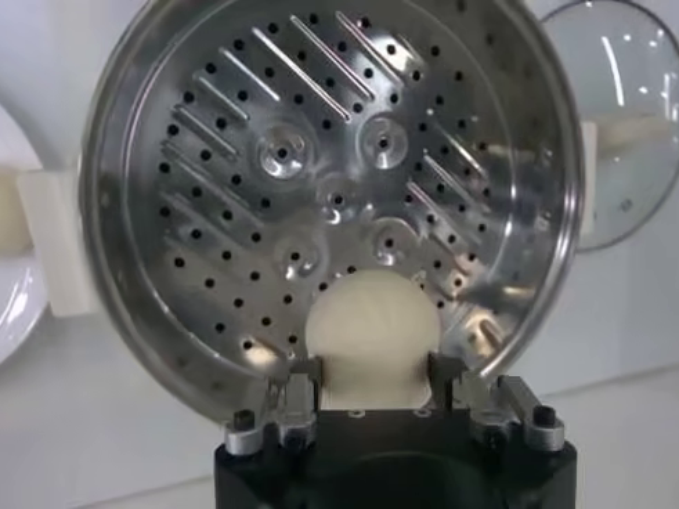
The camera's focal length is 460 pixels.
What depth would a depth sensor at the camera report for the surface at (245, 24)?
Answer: 28.7cm
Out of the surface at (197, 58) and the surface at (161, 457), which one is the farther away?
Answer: The surface at (161, 457)
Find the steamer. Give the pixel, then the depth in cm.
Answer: (340, 180), 32.3cm
